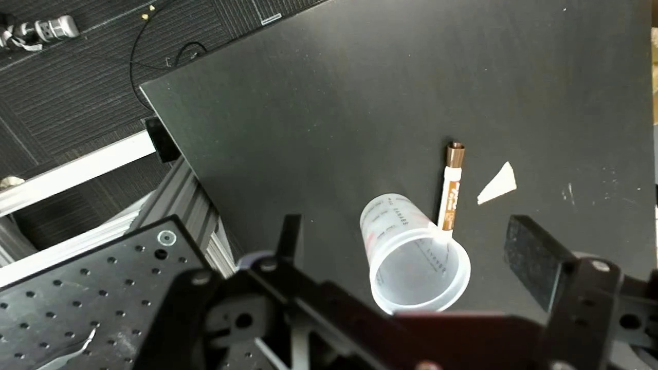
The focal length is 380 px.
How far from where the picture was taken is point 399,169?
0.421 metres

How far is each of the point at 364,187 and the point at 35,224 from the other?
1.137 m

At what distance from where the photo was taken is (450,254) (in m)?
0.378

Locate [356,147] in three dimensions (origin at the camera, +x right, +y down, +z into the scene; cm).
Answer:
(2.6, -4.1, 40.2)

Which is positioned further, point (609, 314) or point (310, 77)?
point (310, 77)

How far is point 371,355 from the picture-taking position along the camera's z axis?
73 millimetres

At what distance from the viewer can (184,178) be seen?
1.334 ft

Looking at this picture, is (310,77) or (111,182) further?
(111,182)

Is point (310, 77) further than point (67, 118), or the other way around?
point (67, 118)

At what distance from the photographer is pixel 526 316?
0.551 metres

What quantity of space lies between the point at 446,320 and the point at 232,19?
103.8 centimetres

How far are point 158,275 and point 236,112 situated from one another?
0.542 ft

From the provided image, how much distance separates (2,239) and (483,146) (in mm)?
1150

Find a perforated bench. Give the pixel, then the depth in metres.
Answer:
(76,308), 0.332 metres

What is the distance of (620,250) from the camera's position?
1.721ft

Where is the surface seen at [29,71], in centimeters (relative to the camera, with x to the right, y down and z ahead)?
(-77.5, -29.4, 96.7)

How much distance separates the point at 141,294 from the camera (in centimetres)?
33.7

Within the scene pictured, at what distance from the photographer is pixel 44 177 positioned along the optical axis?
0.884m
